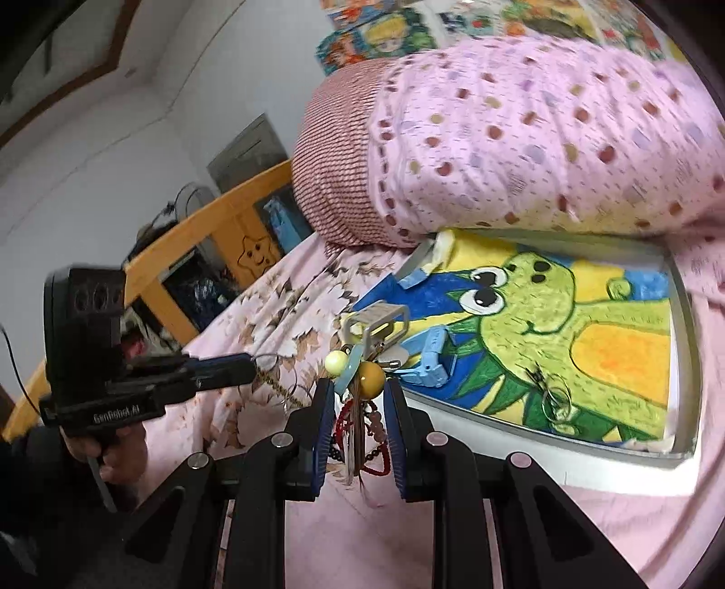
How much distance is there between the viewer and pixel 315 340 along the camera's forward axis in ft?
1.21

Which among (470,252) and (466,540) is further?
(470,252)

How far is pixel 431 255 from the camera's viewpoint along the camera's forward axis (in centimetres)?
37.4

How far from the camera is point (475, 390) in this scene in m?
0.22

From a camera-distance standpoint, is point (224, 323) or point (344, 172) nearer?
point (344, 172)

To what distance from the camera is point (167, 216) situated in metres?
1.57

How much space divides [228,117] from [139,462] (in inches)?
72.89

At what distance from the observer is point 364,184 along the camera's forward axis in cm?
36.5

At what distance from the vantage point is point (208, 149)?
61.79 inches

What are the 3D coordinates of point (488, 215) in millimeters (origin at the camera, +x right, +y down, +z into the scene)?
(147, -113, 274)

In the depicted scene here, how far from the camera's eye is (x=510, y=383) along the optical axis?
209 mm

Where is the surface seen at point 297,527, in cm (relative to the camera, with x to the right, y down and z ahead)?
(-5.0, 17.6, 17.9)

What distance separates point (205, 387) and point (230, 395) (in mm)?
203

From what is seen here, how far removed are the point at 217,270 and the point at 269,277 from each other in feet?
5.50

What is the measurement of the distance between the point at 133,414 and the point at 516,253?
0.41 m

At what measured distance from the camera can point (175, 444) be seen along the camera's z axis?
30.6 centimetres

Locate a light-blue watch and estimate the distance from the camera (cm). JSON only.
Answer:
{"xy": [431, 362], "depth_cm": 22.0}

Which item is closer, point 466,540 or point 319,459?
point 466,540
